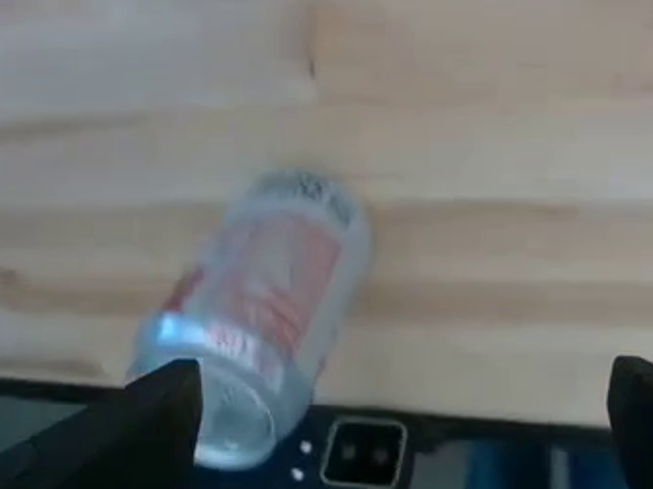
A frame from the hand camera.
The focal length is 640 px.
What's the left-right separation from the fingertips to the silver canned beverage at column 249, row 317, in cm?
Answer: left: 4.6 centimeters
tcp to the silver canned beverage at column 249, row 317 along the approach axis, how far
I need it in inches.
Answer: 3.7 inches
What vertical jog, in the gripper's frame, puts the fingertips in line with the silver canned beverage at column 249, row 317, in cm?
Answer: down: 2.7 centimeters
